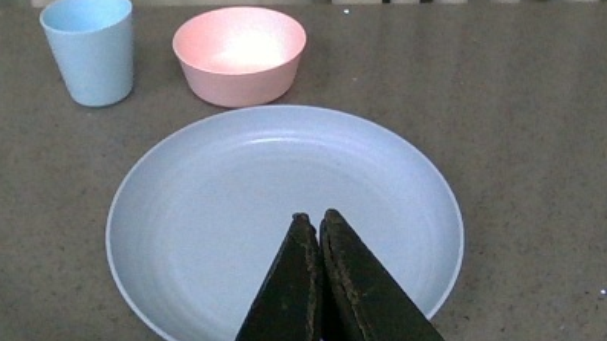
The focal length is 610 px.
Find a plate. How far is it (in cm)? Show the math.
Location: (202, 210)
Edge pixels: (109, 264), (448, 186)
Size in pixels = √((448 - 109)² + (264 - 186)²) = 348 px
Real size ≈ 22.2 cm
Distance = focal length · real size / size in pixels = 610 · 22.2 / 348 = 38.9 cm
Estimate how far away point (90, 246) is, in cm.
40.5
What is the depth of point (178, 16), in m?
0.685
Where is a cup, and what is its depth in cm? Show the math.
Location: (80, 52)
Edge pixels: (51, 48), (132, 48)
Size in pixels = 132 - 51 = 81 px
Real size ≈ 6.6 cm
Distance = focal length · real size / size in pixels = 610 · 6.6 / 81 = 49.7 cm
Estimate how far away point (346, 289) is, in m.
0.079
